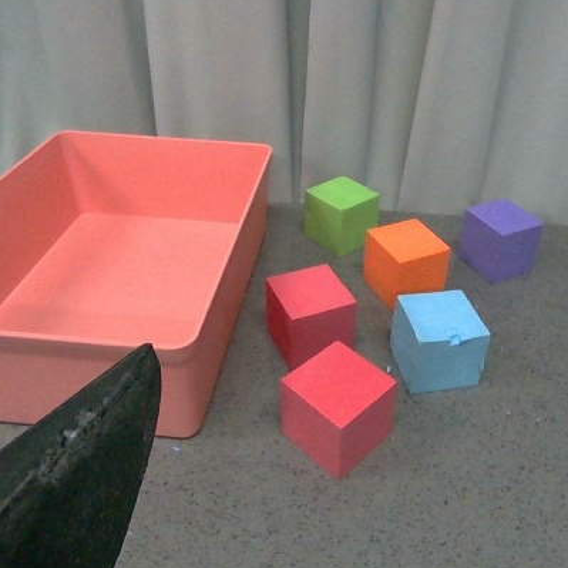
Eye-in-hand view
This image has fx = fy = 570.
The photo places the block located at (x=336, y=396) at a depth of 15.0 in.
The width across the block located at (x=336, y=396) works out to 3.4 in.
